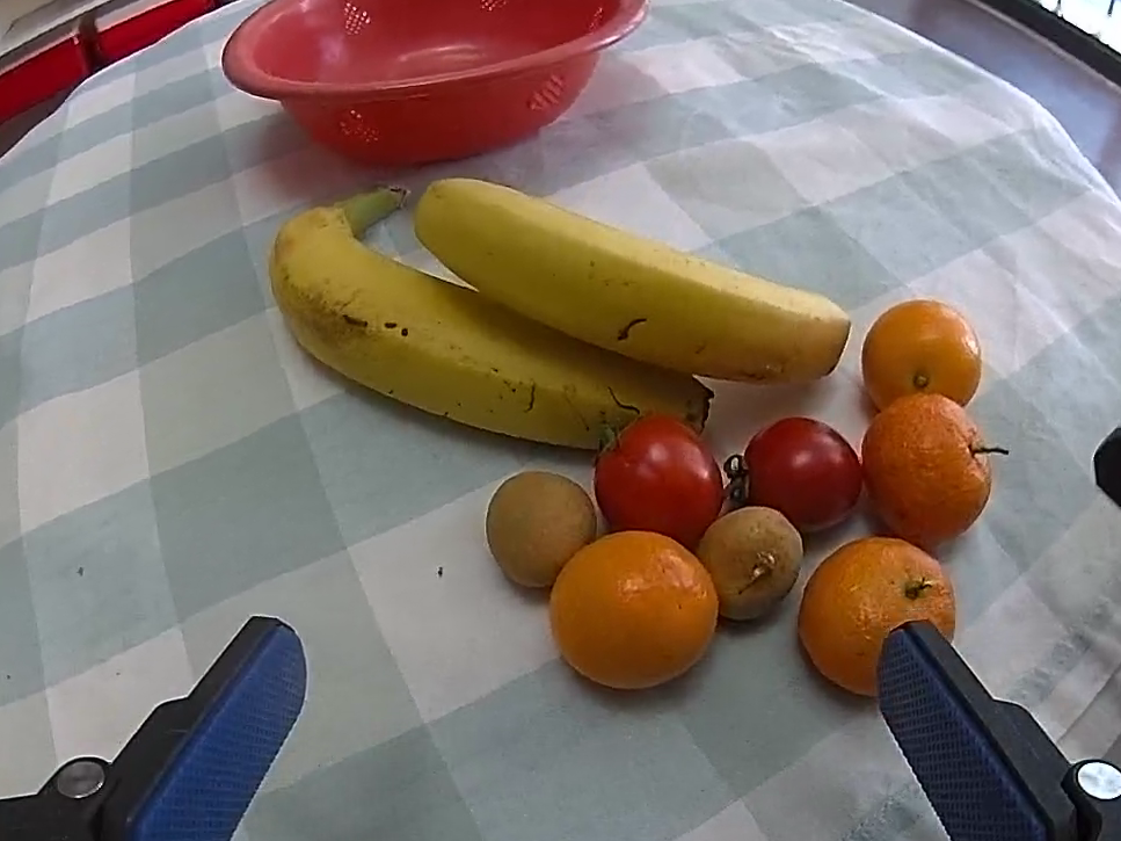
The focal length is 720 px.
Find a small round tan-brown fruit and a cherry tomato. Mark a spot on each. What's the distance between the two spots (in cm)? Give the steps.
Small round tan-brown fruit: at (544, 516), depth ≈ 16.9 cm
Cherry tomato: at (654, 480), depth ≈ 17.0 cm
Gap across the image ≈ 2.8 cm
Depth gap = 17.0 - 16.9 = 0.1 cm
Straight-line distance = √(gap across the image² + depth gap²) = √(2.8² + 0.1²) = 2.8 cm
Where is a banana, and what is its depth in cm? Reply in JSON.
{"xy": [621, 291], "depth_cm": 16.9}
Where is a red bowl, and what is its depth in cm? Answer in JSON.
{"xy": [422, 56], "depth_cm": 35.7}
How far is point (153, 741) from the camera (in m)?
0.071
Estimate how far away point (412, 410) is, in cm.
21.7
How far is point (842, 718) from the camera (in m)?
0.157
